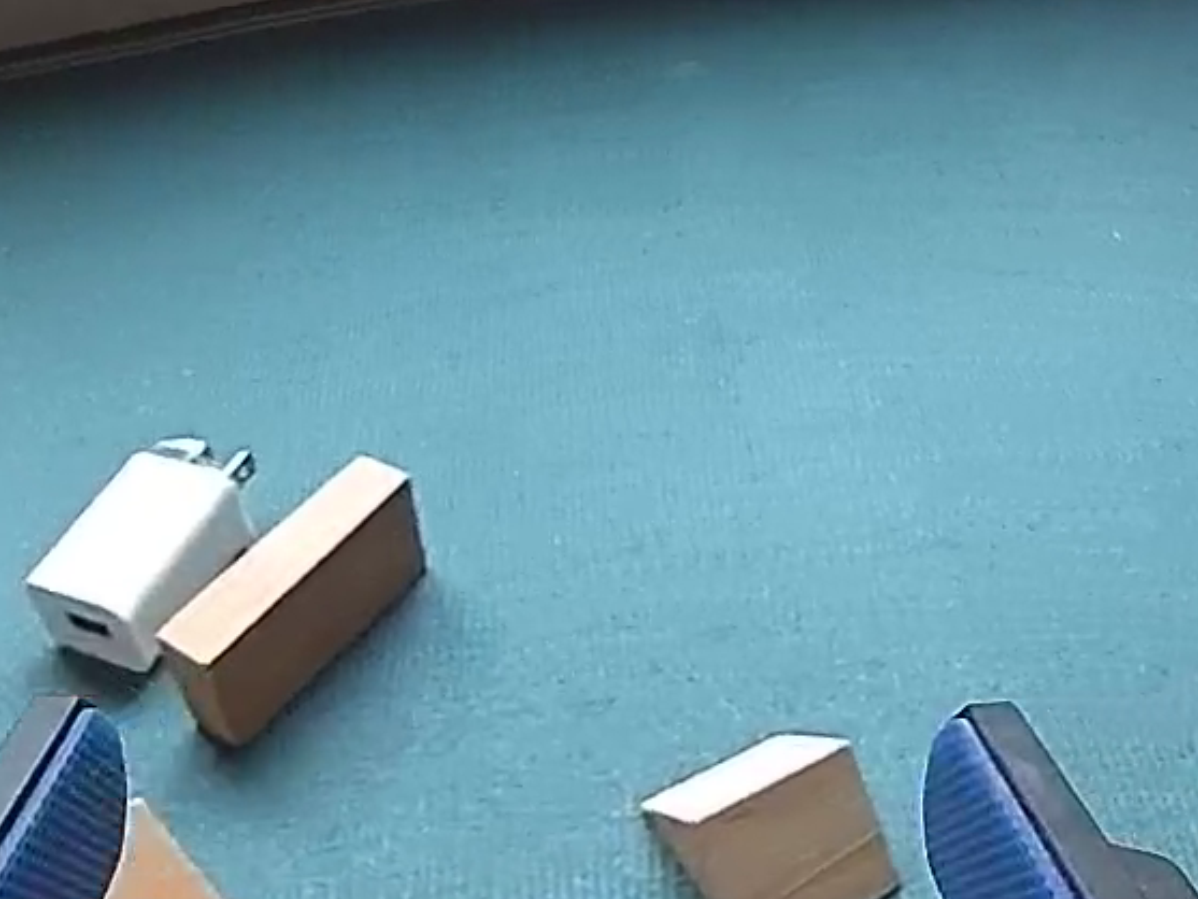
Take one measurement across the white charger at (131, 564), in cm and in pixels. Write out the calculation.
Physical size ≈ 5.4 cm
Endpoints: (64, 653), (215, 457)
Size in the image = √((215 − 64)² + (653 − 457)²) = 247 px
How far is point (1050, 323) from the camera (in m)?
0.317
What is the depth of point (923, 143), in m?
0.399
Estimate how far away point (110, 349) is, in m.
0.365
